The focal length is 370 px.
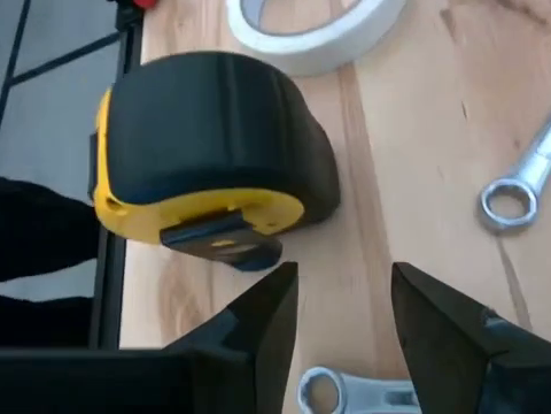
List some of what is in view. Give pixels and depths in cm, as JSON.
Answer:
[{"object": "tape measure", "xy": [210, 145], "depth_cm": 10.6}]

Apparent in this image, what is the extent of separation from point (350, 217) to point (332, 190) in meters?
0.02

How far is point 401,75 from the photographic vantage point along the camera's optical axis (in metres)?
0.17

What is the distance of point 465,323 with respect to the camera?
0.209ft

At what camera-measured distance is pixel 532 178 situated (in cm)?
12.8

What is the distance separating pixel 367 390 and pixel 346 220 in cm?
6.7

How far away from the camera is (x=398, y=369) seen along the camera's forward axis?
13.2 cm

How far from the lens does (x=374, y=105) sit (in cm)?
17.2

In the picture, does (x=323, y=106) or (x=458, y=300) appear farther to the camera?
(x=323, y=106)

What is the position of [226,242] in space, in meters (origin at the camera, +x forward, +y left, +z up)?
(0.130, 0.016, -0.012)

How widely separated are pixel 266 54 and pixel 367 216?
0.10 m

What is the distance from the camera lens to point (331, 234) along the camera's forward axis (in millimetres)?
161

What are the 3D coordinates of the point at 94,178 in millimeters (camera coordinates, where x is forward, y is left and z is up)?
(125, 58, 9)

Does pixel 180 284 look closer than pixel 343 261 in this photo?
No

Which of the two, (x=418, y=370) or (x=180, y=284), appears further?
(x=180, y=284)

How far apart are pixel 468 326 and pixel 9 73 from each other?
272.4 cm

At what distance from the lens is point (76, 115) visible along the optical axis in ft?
5.89

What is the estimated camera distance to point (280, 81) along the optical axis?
12.5cm
